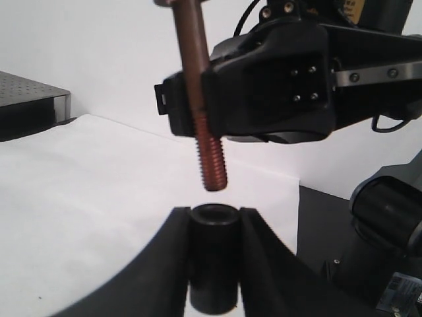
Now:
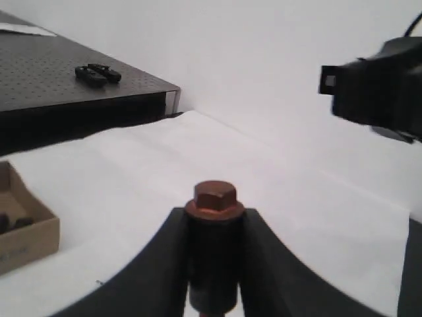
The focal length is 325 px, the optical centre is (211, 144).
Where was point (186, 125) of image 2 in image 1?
[82, 130]
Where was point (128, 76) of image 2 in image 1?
[5, 84]
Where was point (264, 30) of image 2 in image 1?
[147, 25]
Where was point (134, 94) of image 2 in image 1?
[14, 102]
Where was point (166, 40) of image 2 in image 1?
[45, 42]
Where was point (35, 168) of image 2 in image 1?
out of view
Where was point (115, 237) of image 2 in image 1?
[5, 258]
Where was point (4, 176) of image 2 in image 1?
out of view
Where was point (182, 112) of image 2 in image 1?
[75, 117]
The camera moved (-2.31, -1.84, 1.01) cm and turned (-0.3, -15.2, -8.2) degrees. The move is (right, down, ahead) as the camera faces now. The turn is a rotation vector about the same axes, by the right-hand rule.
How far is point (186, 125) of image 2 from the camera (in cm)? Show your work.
Same point in image 1: (82, 130)
Lens distortion: small
Corrected for the turn = (82, 130) rotated by (0.3, 15.2, 8.2) degrees = (177, 118)
Disparity in x = 177 − 186 = -9 px, too small to triangulate
Estimated depth ≈ 80.2 cm
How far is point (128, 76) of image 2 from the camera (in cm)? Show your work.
Same point in image 1: (5, 84)
Lens distortion: small
Corrected for the turn = (5, 84) rotated by (0.3, 15.2, 8.2) degrees = (119, 69)
Disparity in x = 119 − 128 = -9 px, too small to triangulate
Estimated depth ≈ 88.7 cm
